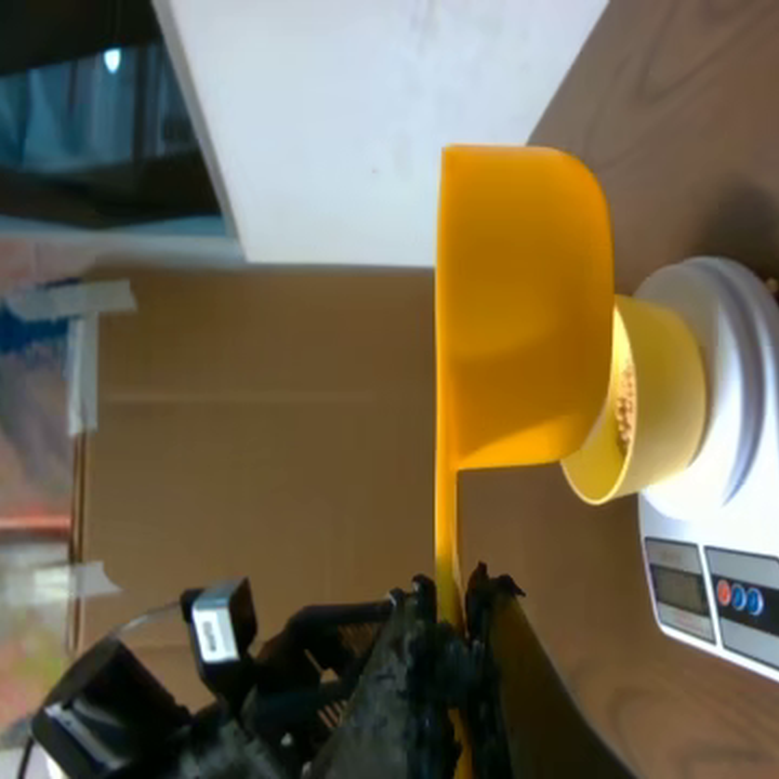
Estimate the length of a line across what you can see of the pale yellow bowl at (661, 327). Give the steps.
True size ≈ 9.8 cm
Opposite edges: (616, 496), (676, 315)
Size in the image = √((676 − 616)² + (496 − 315)²) = 191 px
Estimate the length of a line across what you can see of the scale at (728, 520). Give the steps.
True size ≈ 21.4 cm
Opposite edges: (694, 260), (747, 668)
Size in the image = √((747 − 694)² + (668 − 260)²) = 411 px
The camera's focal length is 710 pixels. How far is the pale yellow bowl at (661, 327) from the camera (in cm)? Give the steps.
Depth = focal length × true size / size in the image = 710 × 9.8 / 191 = 36.4 cm
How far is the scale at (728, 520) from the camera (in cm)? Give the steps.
Depth = focal length × true size / size in the image = 710 × 21.4 / 411 = 37.0 cm
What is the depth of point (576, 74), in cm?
63.5
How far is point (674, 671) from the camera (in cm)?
46.4
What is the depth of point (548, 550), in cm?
71.3
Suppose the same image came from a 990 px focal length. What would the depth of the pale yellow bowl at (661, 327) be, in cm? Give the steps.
Depth = focal length × true size / size in the image = 990 × 9.8 / 191 = 50.8 cm
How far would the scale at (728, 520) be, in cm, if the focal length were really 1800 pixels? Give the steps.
Depth = focal length × true size / size in the image = 1800 × 21.4 / 411 = 93.7 cm
